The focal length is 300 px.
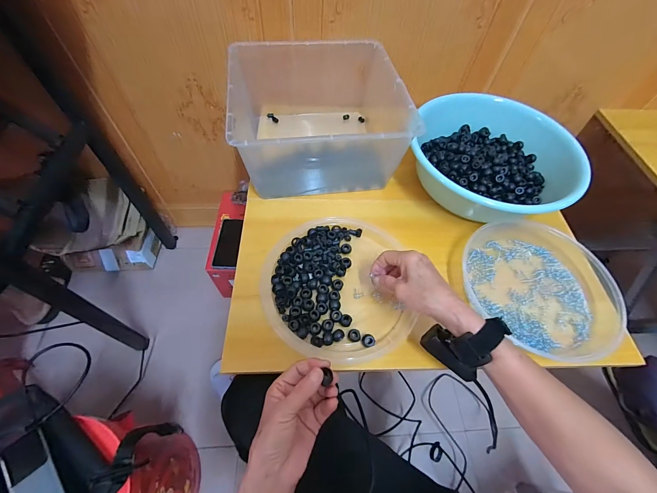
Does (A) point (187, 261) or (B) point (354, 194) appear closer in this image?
(B) point (354, 194)

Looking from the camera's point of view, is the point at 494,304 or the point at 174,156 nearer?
the point at 494,304

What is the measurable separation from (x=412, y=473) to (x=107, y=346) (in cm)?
83.0

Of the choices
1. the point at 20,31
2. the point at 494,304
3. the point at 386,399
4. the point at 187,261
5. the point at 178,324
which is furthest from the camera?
the point at 187,261

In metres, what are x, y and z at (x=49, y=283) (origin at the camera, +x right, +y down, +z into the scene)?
(-0.524, 0.069, 0.559)

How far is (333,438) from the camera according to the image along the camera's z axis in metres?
0.415

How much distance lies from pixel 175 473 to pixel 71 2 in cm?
89.7

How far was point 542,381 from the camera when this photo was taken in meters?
0.284

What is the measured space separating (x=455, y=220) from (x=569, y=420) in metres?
0.331

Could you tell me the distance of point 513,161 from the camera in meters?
0.585

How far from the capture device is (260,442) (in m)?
0.278

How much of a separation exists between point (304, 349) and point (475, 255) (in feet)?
1.050

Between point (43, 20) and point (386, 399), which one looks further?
point (386, 399)

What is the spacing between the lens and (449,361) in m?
0.366

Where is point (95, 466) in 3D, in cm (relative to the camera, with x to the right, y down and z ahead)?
(-34.3, 32.3, 43.8)

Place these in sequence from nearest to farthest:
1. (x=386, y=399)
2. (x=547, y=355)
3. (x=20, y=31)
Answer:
(x=547, y=355) < (x=20, y=31) < (x=386, y=399)

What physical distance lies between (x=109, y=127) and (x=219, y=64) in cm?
33.6

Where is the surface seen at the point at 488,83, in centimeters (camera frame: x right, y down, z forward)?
(36.5, -37.1, 67.7)

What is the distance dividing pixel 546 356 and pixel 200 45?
0.794m

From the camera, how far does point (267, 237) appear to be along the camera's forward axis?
50.0cm

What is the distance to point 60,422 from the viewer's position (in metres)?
0.453

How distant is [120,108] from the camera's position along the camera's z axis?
0.702 metres

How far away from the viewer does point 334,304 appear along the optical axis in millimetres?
433
